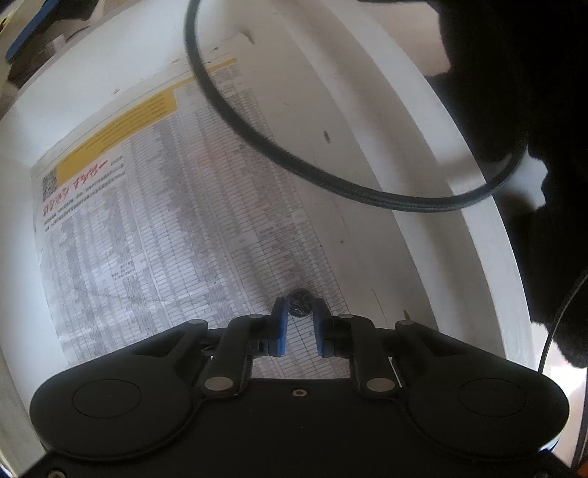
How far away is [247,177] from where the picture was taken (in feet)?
0.562

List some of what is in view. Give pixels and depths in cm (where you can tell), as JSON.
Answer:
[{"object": "black cable", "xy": [294, 161]}, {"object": "printed newspaper sheet", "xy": [165, 235], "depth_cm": 16.8}, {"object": "white drawer", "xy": [474, 220]}, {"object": "small round coin", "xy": [300, 303], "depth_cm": 16.1}]

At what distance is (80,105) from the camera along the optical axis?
16.7 cm

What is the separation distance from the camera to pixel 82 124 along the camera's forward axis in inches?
7.11

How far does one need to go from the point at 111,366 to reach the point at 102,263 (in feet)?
0.481

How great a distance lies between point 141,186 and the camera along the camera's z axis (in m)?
0.172

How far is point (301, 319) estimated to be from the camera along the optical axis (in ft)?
0.522

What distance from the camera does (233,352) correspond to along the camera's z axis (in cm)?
7.5

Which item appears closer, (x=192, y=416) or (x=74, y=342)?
(x=192, y=416)

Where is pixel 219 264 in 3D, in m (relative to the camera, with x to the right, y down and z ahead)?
(-0.049, 0.016, 0.165)

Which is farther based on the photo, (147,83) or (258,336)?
(147,83)

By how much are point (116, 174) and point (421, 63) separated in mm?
270

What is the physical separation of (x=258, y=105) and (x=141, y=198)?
105 mm

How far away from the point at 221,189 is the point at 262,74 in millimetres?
91

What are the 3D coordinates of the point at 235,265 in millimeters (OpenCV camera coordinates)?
(-39, 17, 165)

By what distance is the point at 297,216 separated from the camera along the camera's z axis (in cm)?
16.7

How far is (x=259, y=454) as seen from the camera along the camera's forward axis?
4.0 cm

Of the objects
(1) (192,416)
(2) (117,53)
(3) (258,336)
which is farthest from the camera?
(2) (117,53)
